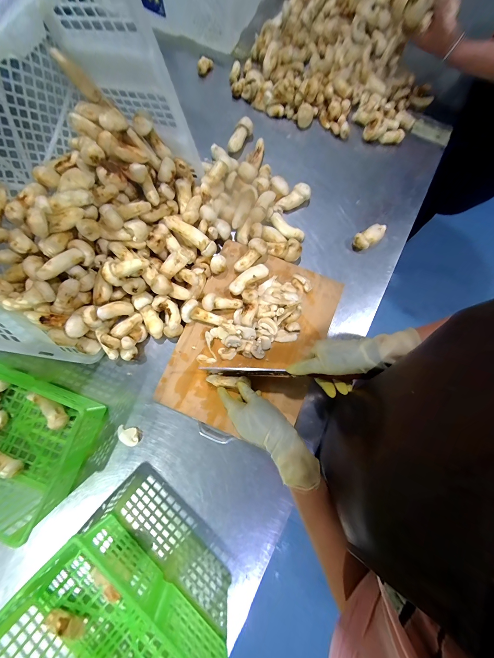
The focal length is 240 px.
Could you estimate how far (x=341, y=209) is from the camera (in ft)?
1.925

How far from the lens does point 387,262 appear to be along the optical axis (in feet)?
1.813

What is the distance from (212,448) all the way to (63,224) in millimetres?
477

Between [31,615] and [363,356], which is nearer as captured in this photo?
[363,356]

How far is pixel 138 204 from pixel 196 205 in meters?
0.107

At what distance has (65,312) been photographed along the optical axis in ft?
1.441

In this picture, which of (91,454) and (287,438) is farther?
(91,454)

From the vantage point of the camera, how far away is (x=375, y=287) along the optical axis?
0.545 meters

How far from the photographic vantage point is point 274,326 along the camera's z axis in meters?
0.484

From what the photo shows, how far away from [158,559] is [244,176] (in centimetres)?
80.2

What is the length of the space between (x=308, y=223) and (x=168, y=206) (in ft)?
1.036

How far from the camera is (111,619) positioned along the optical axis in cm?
42.2

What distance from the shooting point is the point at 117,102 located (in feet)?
1.471

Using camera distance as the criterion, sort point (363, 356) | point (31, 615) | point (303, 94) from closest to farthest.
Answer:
point (363, 356) < point (31, 615) < point (303, 94)

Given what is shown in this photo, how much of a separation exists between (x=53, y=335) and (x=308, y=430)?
20.10 inches

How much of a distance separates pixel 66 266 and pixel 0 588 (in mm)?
612

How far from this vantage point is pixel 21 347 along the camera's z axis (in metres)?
0.368

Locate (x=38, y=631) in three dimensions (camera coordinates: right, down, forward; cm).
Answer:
(-34.8, 50.8, 40.7)

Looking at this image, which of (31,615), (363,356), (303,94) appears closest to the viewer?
(363,356)

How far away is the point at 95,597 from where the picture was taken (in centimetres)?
43.0

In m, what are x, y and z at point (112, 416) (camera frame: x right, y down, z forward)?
(-0.272, 0.177, 0.492)

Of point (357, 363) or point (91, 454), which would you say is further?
point (91, 454)

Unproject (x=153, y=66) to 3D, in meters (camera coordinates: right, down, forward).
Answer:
(-0.140, -0.393, 0.364)
